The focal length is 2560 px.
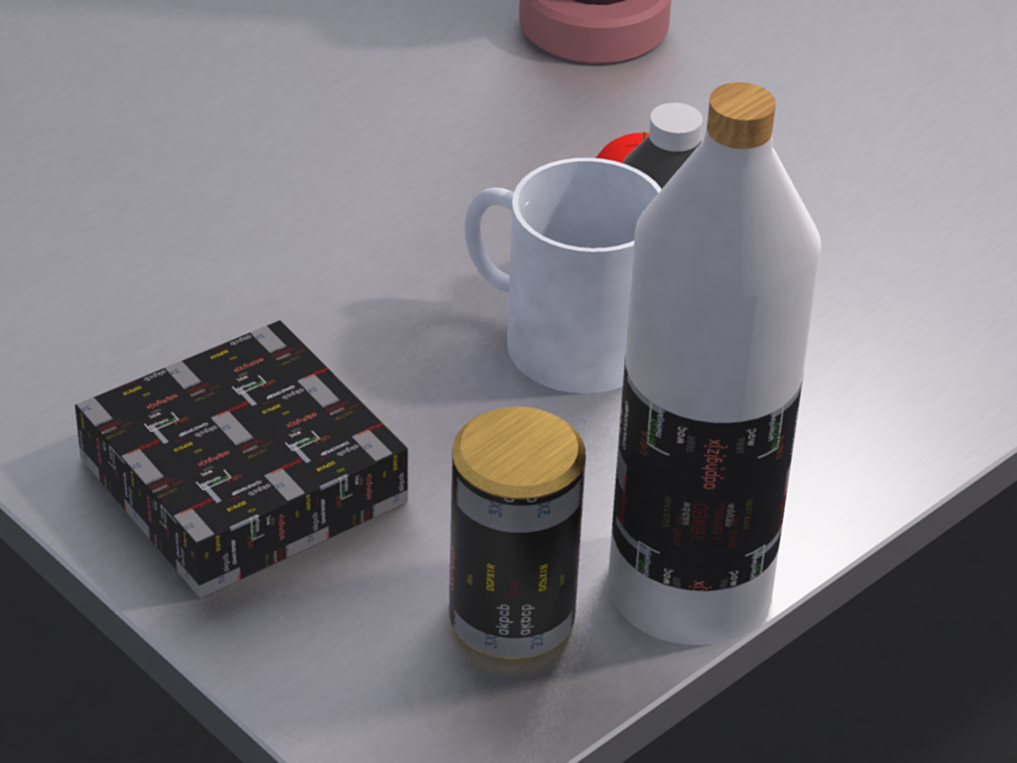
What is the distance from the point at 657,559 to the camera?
1296 millimetres

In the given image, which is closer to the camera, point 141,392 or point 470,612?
point 470,612

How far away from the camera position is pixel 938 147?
5.480ft

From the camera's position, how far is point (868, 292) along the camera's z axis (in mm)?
1553

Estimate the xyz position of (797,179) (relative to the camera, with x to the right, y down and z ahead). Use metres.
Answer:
(0.185, -0.129, 1.639)

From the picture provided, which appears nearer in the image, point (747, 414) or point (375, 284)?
point (747, 414)

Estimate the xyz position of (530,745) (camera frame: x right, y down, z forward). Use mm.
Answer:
(11, 181, 1273)

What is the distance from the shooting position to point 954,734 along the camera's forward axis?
2519mm

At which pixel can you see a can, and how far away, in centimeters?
(515,531), 125.2 centimeters

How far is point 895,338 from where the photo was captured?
4.990 feet

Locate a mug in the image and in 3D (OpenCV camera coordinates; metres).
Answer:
(563,281), at (0.030, -0.056, 1.424)

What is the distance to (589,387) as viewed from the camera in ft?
4.832

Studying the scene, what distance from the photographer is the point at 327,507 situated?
1363mm

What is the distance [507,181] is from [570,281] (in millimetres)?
221

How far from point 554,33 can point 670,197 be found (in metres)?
0.557

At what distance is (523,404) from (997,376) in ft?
0.919

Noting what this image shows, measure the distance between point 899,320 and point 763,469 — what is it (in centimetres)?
30.8

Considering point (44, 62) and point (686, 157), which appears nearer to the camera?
point (686, 157)

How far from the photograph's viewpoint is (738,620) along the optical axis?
4.345 feet
